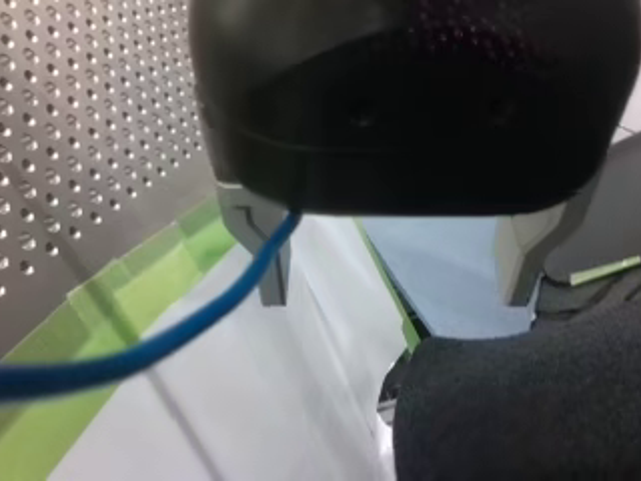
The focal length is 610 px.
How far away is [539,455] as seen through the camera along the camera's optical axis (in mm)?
574

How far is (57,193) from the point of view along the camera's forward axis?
1.068 ft

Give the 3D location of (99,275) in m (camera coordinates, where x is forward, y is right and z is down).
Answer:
(0.331, -0.118, 0.019)

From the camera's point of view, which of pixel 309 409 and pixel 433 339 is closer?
pixel 309 409

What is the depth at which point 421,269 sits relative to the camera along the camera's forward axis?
86.3cm

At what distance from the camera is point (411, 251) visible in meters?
0.86

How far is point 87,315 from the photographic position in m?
0.31

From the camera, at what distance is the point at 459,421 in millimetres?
642

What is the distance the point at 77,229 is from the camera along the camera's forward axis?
1.080 ft

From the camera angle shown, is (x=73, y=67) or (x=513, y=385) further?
(x=513, y=385)

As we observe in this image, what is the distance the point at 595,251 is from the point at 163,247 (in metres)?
0.96

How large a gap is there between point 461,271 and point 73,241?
0.71 meters

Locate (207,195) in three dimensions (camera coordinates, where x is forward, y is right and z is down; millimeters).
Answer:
(456, -83, -33)

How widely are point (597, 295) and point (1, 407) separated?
1018 mm

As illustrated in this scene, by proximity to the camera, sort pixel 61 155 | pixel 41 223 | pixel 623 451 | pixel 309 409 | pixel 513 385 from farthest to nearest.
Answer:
pixel 513 385 → pixel 623 451 → pixel 309 409 → pixel 61 155 → pixel 41 223

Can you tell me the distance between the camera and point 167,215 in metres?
0.40

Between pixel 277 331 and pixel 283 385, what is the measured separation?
4.4cm

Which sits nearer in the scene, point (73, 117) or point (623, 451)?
point (73, 117)

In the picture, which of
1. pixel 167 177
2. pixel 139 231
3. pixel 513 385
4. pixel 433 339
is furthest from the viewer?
pixel 433 339

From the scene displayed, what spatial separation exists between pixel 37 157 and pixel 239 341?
182mm

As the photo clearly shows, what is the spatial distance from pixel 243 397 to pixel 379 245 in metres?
0.42

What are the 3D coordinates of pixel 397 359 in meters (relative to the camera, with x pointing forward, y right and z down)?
(0.757, 0.097, 0.150)

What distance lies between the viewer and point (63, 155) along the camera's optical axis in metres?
0.34
